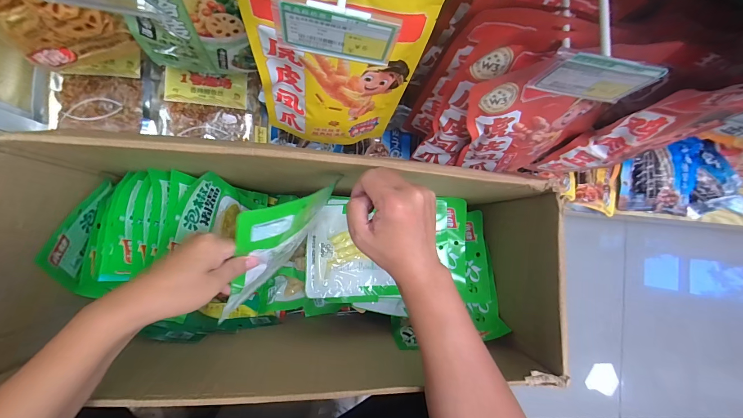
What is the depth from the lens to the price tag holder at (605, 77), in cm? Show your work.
Opposite edges: (526, 87), (668, 70)
Actual span parallel to the image plane ~ 10.6 cm
Span in the image = sqrt((668 - 526)**2 + (87 - 70)**2) = 143 px
Focal length ~ 320 px
Distance = focal length * actual span / span in the image = 320 * 10.6 / 143 = 23.7 cm
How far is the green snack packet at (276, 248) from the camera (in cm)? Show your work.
Opposite edges: (340, 178), (219, 323)
Actual span parallel to the image plane ~ 24.6 cm
Span in the image = sqrt((340 - 219)**2 + (323 - 178)**2) = 189 px
Distance = focal length * actual span / span in the image = 320 * 24.6 / 189 = 41.7 cm
